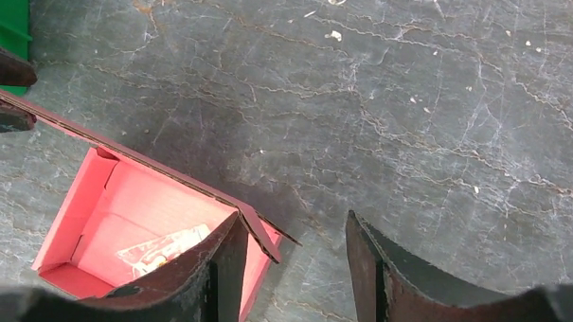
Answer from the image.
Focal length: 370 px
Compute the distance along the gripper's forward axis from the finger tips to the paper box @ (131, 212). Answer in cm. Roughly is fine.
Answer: 6 centimeters
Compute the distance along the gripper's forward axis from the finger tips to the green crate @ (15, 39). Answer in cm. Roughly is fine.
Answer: 15 centimeters
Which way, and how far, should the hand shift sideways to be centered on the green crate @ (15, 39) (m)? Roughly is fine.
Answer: left 0.19 meters
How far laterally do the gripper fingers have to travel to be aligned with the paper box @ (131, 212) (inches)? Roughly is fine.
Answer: left 4 inches
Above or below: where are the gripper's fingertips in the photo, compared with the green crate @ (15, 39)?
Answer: below
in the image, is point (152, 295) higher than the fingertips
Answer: no
